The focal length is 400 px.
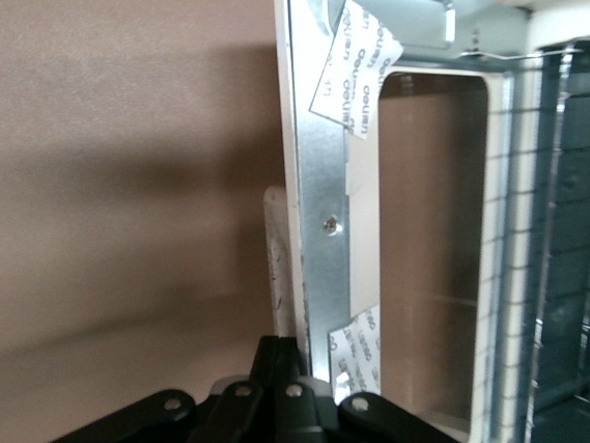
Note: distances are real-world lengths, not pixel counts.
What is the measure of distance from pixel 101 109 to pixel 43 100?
0.024 meters

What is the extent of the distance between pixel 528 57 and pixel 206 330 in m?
0.225

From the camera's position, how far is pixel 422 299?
0.278 meters

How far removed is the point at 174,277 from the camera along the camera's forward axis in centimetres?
22.0

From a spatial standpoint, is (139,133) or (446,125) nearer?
(139,133)

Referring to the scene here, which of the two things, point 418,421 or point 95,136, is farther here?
point 95,136

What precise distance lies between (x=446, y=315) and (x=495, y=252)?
0.078m

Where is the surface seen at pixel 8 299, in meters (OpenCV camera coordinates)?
(-0.138, 0.037, 0.196)

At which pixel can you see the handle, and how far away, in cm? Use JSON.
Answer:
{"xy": [277, 267], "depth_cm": 15.2}

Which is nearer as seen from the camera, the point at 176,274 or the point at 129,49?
the point at 129,49

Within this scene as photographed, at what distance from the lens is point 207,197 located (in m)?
0.216

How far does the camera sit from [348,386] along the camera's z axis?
5.76 inches

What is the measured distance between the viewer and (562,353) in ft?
0.832

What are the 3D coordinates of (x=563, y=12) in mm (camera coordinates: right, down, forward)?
(126, -98, 180)

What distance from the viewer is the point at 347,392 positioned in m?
0.146

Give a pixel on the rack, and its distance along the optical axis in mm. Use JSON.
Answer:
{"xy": [584, 226], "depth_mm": 233}

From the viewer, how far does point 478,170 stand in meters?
0.220

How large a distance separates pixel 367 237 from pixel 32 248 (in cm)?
16.1

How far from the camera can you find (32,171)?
18.8 centimetres

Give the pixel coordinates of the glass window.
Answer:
[428,236]

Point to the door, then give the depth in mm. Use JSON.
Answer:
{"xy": [319, 173], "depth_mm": 126}
